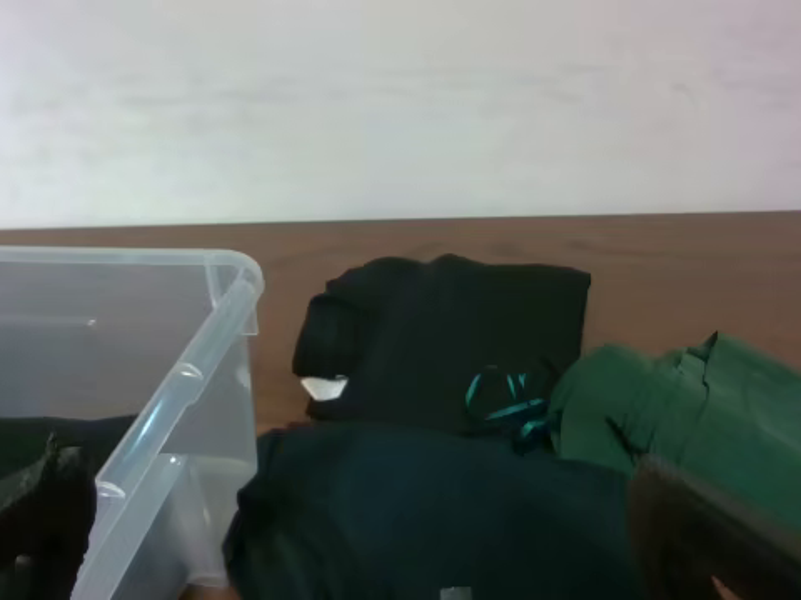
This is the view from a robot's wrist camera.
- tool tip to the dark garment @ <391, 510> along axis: 0.108 meters
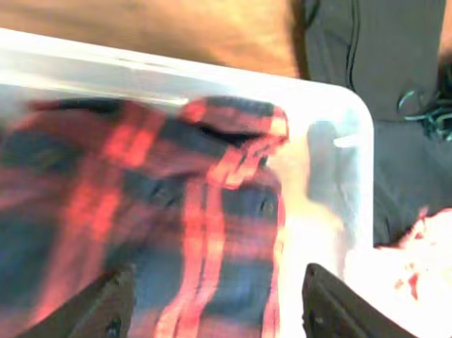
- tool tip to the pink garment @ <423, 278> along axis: 0.177 meters
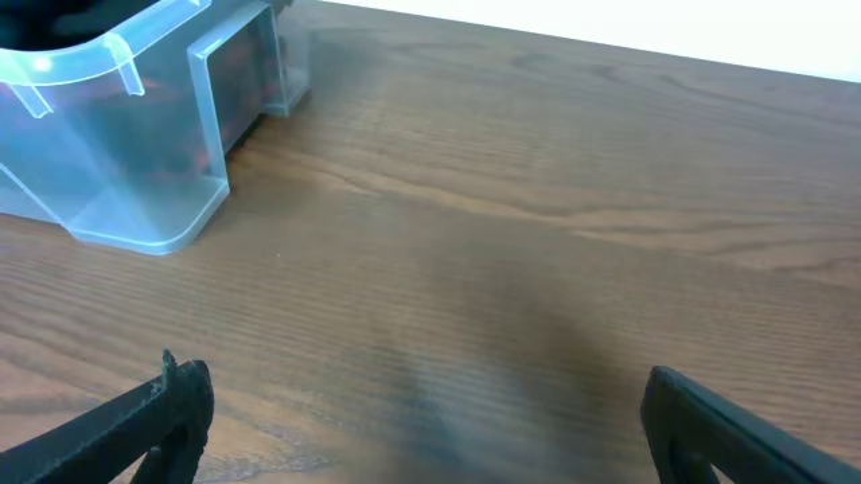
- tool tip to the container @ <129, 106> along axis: 0.146 meters
